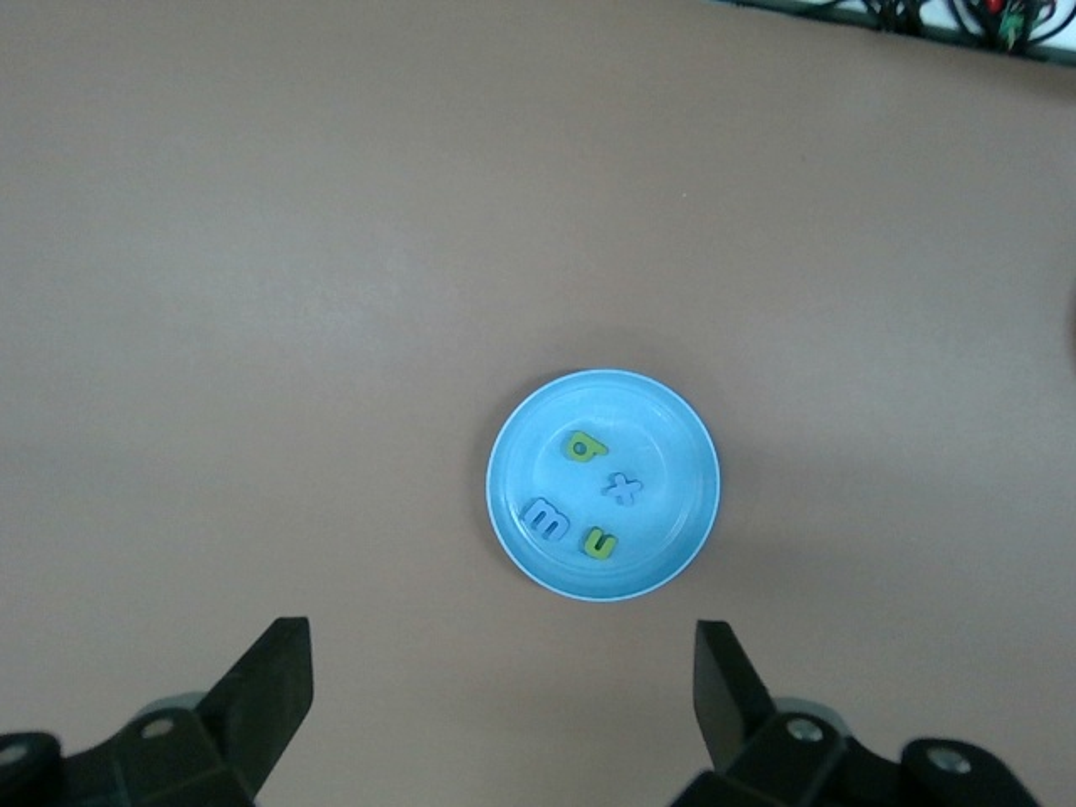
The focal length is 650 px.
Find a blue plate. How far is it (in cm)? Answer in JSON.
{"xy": [602, 479], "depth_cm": 57.3}
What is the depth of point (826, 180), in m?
0.57
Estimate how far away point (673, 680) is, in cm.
59.3
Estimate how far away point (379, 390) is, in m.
0.56
